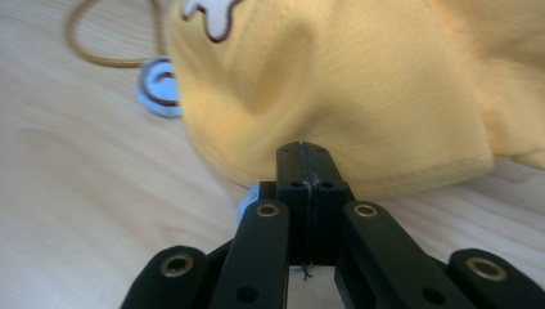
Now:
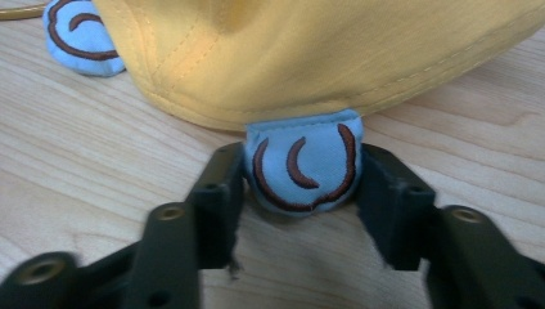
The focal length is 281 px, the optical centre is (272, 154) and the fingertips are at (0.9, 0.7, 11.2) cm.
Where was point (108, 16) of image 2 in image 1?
[180, 80]
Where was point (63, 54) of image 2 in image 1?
[144, 98]
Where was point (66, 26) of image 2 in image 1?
[152, 79]
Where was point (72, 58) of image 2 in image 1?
[150, 102]
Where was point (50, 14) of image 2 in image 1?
[145, 69]
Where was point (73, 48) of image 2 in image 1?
[152, 95]
